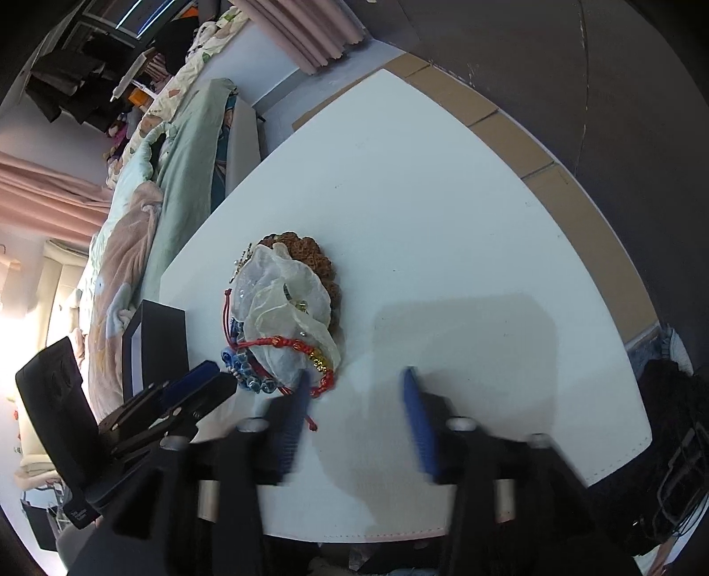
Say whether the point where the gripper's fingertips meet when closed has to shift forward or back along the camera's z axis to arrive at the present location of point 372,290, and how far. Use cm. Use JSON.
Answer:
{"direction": "forward", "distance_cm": 3.2}

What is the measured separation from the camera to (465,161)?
0.469 ft

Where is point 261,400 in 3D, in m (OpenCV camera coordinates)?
(-0.071, 0.074, 0.191)

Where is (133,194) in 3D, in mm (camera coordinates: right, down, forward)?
(-618, -304, 528)

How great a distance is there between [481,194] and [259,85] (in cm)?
176.5

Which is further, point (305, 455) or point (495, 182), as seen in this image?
point (305, 455)

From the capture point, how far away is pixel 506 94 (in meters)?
0.495

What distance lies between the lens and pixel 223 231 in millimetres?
280

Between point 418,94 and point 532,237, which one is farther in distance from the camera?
point 418,94

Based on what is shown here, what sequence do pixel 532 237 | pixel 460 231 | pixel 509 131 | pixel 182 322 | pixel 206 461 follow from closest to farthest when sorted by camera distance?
pixel 206 461 < pixel 532 237 < pixel 460 231 < pixel 182 322 < pixel 509 131

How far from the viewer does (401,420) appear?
134 millimetres

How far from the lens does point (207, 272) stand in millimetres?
279

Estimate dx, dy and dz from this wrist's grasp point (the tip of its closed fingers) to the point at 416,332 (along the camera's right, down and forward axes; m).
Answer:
(0.032, -0.021, 0.012)

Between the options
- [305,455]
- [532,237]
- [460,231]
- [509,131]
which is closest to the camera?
[532,237]

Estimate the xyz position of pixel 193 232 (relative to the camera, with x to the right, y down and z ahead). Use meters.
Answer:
(-0.343, -0.152, 0.495)

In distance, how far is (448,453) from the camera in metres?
0.070

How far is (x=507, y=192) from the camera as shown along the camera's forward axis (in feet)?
0.412

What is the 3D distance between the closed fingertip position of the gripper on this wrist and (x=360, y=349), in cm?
3.0

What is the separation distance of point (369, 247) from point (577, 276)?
4.83 inches

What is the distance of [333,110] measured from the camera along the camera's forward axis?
0.752 feet

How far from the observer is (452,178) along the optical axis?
0.480 feet

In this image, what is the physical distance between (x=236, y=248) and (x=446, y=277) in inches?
8.22

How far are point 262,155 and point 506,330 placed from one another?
130.1 centimetres

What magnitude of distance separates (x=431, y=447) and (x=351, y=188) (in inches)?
6.89

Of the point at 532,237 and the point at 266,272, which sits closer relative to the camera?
the point at 532,237

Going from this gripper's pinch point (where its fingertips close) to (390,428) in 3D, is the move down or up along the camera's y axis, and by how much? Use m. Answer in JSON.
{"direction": "down", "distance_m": 0.031}

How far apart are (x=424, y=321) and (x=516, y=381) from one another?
58 mm
